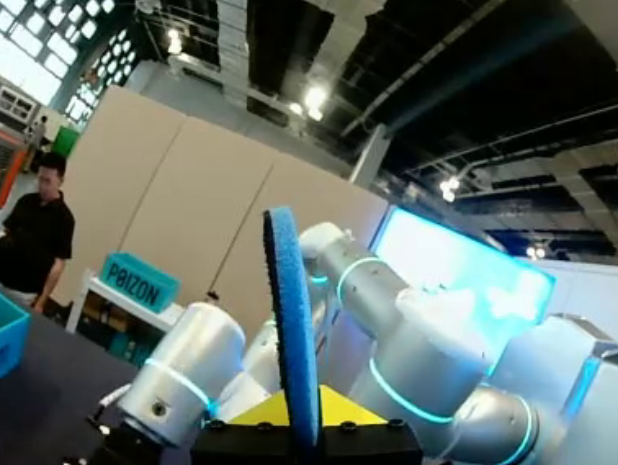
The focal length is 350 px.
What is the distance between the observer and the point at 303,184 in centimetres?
225.2

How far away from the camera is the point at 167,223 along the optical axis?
7.231 ft

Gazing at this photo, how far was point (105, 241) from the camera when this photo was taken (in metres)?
2.143

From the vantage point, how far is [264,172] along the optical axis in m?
2.271

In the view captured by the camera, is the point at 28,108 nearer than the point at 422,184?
Yes

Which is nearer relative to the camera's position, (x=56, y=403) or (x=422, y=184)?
(x=56, y=403)

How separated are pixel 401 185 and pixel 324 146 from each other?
2.013 metres

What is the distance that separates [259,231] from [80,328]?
126.3cm

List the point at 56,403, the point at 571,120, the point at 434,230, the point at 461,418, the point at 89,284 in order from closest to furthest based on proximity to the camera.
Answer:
the point at 461,418 → the point at 56,403 → the point at 89,284 → the point at 434,230 → the point at 571,120

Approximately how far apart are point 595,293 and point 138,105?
13.608 feet

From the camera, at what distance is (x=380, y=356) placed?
366 millimetres

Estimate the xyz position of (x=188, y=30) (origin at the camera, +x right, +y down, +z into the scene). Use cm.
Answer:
(-266.9, -457.4, 648.1)

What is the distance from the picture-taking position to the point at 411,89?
5.716 metres

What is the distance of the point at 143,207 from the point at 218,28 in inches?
224.76

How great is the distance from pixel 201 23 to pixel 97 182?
5774 mm

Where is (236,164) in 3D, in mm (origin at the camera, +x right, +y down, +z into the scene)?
(-490, -462, 2276)

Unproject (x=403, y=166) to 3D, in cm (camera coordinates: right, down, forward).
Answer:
(216.1, -154.5, 769.4)

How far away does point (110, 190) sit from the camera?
86.03 inches

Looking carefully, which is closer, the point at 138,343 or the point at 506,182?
the point at 138,343

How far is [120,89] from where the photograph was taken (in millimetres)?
2282

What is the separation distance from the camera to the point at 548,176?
216.72 inches

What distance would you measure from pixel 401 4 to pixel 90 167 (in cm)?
448.3

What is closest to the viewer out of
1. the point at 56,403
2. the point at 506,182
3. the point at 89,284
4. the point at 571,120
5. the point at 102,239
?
the point at 56,403
